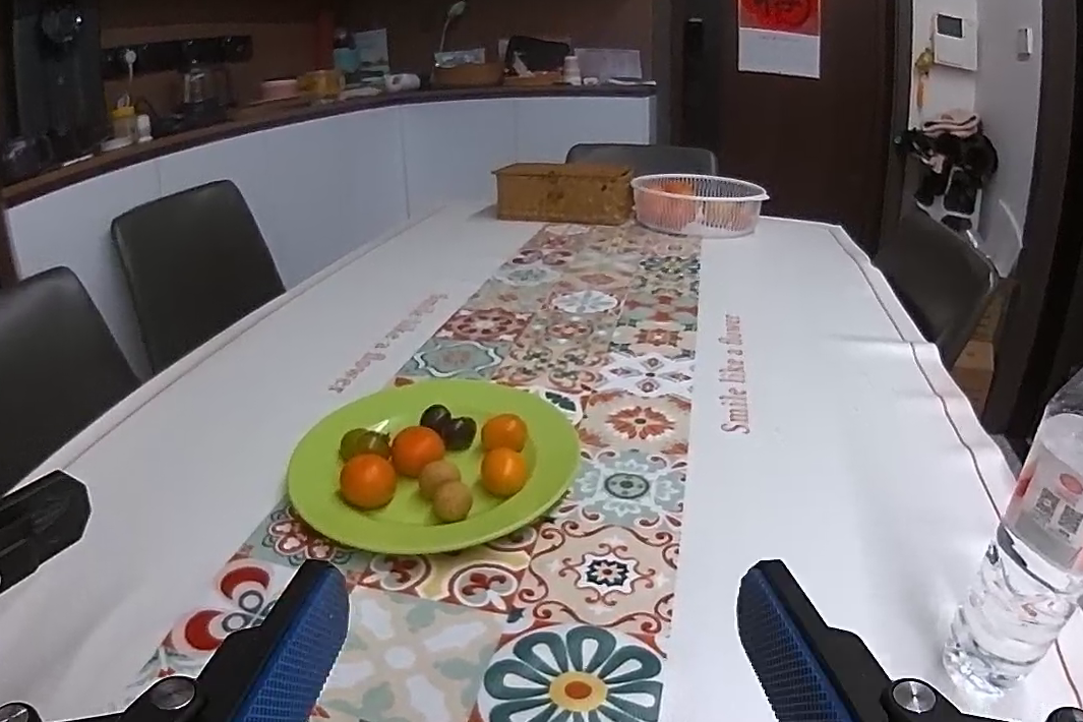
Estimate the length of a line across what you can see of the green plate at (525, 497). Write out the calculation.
Real size ≈ 21.9 cm
Edges: (284, 485), (579, 450)
Size in the image = √((579 − 284)² + (485 − 450)²) = 297 px
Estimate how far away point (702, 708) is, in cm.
28.5
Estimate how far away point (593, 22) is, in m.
2.034
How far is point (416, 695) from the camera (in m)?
0.297
